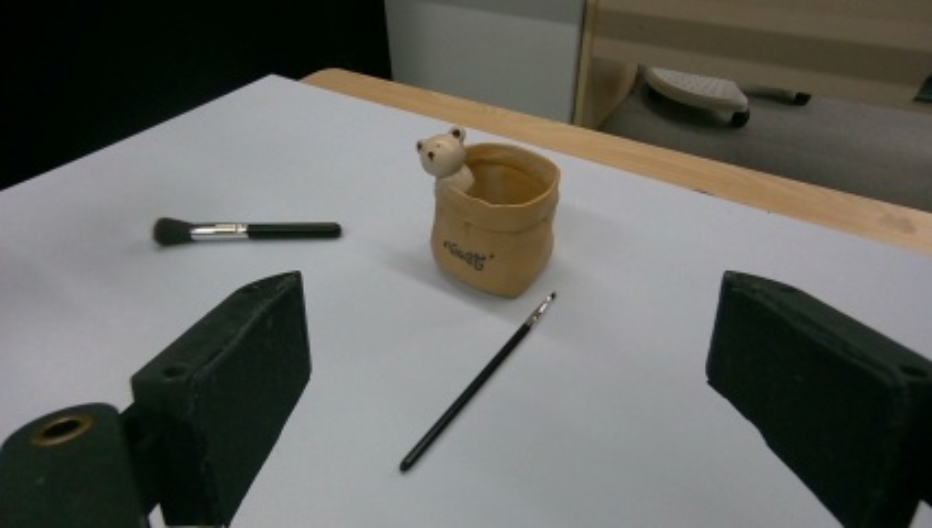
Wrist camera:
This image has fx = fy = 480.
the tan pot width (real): 7.5 cm
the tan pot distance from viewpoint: 27.7 cm
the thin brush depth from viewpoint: 27.0 cm
